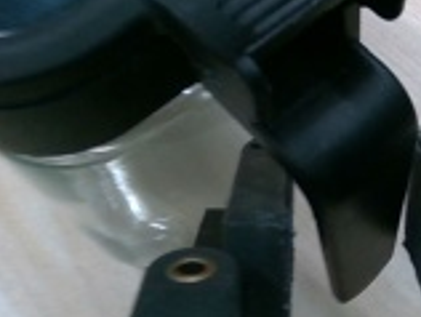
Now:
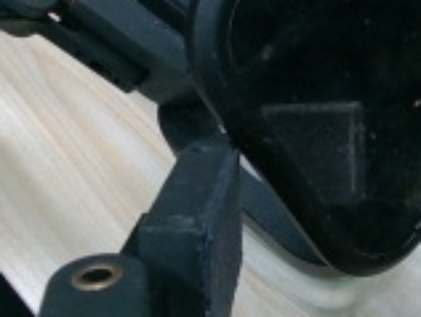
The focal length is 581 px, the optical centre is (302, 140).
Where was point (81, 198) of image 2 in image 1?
out of view
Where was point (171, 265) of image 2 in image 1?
on the gripper
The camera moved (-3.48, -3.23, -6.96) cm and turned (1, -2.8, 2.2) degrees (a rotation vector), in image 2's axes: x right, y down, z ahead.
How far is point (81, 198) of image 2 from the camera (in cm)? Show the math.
In image 1: out of view, so can't triangulate
Depth by eye ≈ 23.4 cm
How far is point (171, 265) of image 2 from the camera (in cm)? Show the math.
In image 1: it moves with the camera, so can't triangulate
Depth by eye ≈ 6.9 cm
